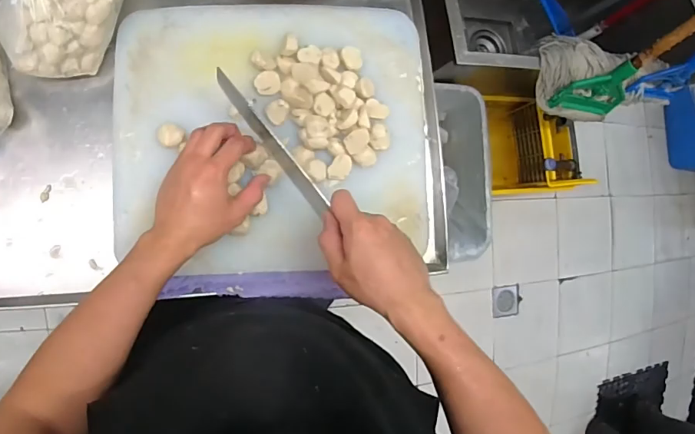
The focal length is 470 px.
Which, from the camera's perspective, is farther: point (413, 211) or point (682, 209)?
point (682, 209)

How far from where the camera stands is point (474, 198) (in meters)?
1.090

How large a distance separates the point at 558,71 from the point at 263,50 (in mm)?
613

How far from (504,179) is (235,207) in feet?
3.848

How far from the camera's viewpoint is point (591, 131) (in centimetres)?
173.9

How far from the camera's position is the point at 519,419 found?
39.8 centimetres

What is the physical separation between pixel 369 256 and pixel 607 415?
192.5 cm

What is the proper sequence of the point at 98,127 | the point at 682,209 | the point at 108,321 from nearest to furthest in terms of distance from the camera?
the point at 108,321, the point at 98,127, the point at 682,209

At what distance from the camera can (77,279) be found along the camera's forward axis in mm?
524

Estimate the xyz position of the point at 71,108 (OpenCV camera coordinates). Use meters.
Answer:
(-0.356, -0.150, 0.532)

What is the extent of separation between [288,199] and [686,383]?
7.958 ft

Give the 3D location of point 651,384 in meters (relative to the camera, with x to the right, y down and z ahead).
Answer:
(1.506, 0.762, 1.838)

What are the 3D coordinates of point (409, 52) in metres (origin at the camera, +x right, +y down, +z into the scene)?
(0.086, -0.218, 0.601)

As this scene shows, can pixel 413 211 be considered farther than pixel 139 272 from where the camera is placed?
Yes

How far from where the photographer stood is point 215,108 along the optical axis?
540 millimetres

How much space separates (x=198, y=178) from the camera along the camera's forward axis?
1.494 ft

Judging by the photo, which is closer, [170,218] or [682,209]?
[170,218]

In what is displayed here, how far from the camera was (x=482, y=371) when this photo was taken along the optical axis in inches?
16.70

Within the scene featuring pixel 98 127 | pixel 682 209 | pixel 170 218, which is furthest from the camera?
pixel 682 209

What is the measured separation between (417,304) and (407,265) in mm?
39

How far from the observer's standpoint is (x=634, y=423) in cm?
176.3

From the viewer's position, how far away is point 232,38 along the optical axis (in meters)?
0.542

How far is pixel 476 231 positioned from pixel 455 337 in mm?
672
